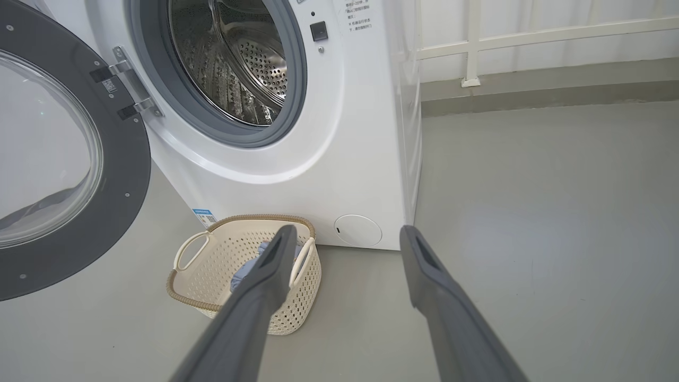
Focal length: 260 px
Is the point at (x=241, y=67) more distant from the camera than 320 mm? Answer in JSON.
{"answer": true}
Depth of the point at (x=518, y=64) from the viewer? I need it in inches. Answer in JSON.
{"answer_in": 41}
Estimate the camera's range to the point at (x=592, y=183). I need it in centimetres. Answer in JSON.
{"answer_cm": 59}
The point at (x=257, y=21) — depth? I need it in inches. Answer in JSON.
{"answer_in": 23}
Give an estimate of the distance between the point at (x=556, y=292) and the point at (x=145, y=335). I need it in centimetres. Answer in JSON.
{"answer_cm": 83}
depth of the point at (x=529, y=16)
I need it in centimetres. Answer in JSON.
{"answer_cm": 88}
